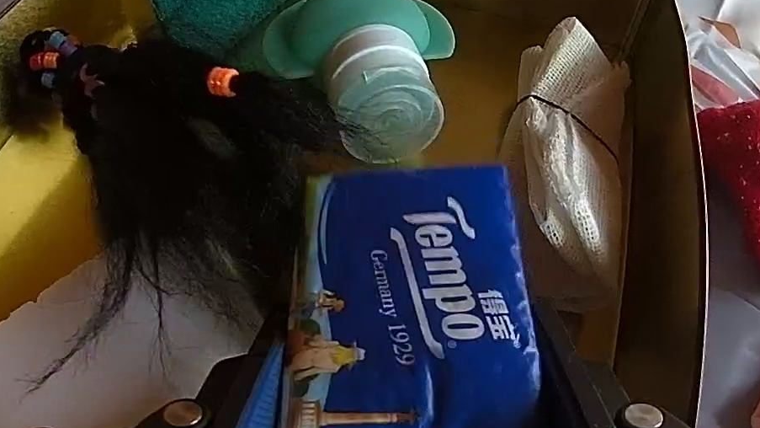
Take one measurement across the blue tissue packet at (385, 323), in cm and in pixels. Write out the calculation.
Real size: about 4.9 cm
Endpoints: (289, 328), (531, 317)
Size in the image = sqrt((531 - 289)^2 + (328 - 317)^2) = 242 px
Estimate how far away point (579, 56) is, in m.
0.184
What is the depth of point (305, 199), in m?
0.122
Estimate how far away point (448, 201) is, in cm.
12.0
